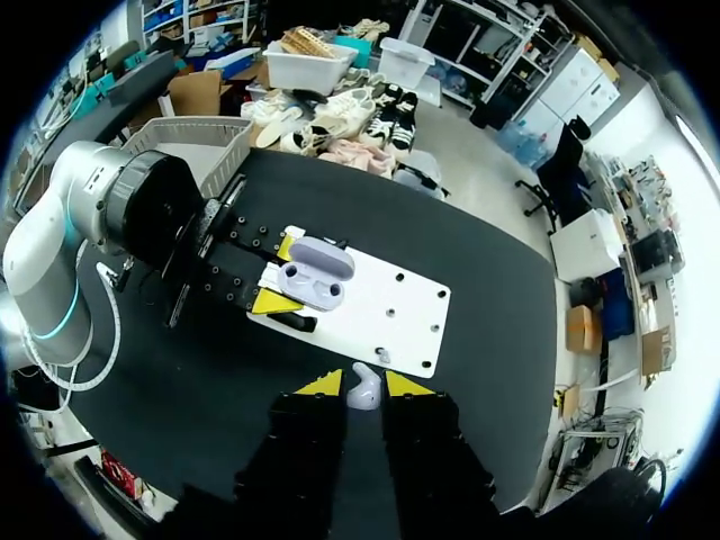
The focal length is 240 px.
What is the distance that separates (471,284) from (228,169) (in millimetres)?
510

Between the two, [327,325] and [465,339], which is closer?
[327,325]

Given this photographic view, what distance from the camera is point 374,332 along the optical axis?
0.34 meters

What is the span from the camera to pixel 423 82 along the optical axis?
1126mm

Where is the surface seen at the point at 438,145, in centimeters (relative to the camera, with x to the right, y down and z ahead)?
(64.1, -120.2, 176.6)

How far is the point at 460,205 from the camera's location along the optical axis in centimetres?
157.1

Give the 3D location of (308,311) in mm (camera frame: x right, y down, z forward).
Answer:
(-81, 41, 332)

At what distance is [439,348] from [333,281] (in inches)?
10.77

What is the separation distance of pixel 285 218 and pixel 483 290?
1.294 ft

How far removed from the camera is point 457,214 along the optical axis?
1.572 feet

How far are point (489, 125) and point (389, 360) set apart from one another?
3266mm

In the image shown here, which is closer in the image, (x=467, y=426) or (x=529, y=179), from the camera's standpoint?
(x=467, y=426)

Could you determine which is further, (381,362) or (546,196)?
(546,196)

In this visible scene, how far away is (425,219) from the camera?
44.9 centimetres

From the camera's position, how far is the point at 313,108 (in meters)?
0.74

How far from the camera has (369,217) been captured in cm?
41.6

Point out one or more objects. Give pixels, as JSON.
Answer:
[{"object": "white earbud", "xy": [362, 389]}]

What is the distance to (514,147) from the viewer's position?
2073 mm
